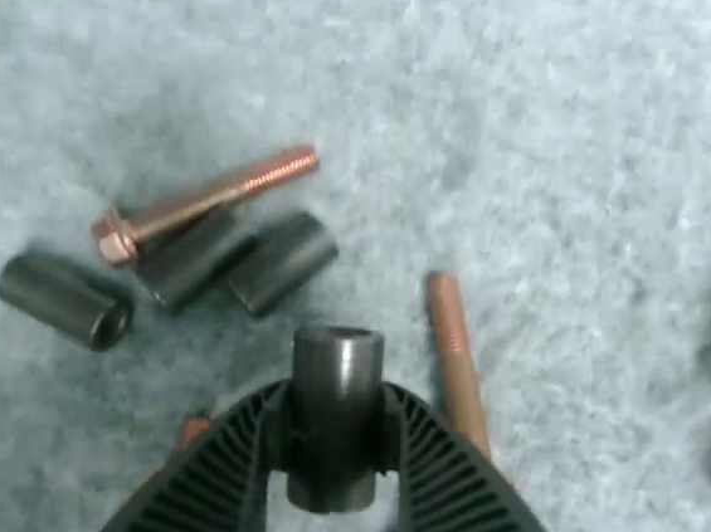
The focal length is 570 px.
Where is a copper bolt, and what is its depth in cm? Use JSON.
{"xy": [204, 203], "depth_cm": 17.8}
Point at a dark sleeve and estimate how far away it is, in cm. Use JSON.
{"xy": [337, 367], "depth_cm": 11.6}
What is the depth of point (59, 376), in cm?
16.8
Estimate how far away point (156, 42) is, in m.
0.205
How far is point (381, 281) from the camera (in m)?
0.183
